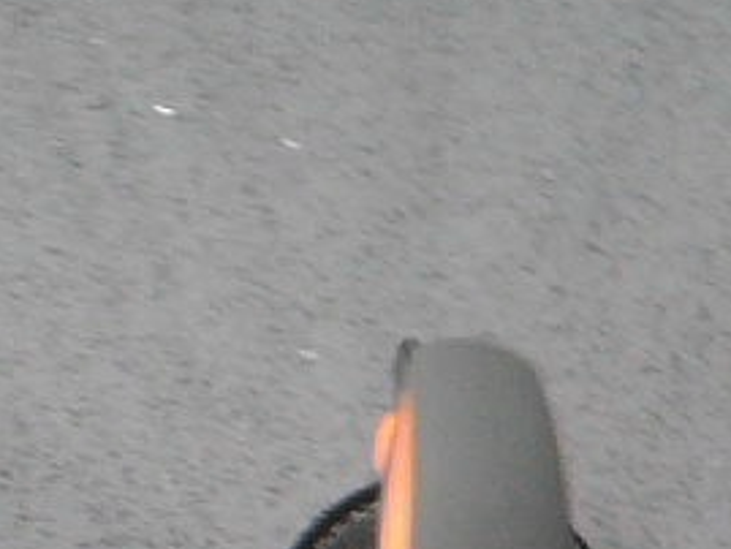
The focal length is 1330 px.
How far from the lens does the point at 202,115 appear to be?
538 mm

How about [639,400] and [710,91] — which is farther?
[710,91]

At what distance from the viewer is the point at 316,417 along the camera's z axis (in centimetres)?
46.5

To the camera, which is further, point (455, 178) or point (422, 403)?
point (455, 178)

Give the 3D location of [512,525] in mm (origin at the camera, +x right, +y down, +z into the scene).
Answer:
(9, 15, 79)

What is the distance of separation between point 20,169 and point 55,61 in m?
0.055

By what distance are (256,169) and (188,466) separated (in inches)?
4.98

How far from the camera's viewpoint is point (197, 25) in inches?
22.17

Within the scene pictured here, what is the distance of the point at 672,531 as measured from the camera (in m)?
0.439

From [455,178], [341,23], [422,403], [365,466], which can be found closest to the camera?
[422,403]

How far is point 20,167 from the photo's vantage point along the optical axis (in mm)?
526

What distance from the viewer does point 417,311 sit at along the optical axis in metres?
0.487

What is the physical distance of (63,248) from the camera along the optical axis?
506mm

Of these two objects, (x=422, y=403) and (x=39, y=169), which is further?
(x=39, y=169)

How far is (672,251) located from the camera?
49.8 centimetres

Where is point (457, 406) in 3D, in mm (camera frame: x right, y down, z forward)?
(6, 9, 89)

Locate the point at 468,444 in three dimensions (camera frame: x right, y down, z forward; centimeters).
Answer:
(0.7, 1.1, 8.5)

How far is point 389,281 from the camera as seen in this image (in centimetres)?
49.5

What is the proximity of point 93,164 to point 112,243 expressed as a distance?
0.038 m

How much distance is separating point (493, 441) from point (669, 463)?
0.383 m

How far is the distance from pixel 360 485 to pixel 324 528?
10.6cm

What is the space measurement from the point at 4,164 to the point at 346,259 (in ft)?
0.456

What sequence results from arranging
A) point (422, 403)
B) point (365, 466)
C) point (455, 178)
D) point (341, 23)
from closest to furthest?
point (422, 403) → point (365, 466) → point (455, 178) → point (341, 23)
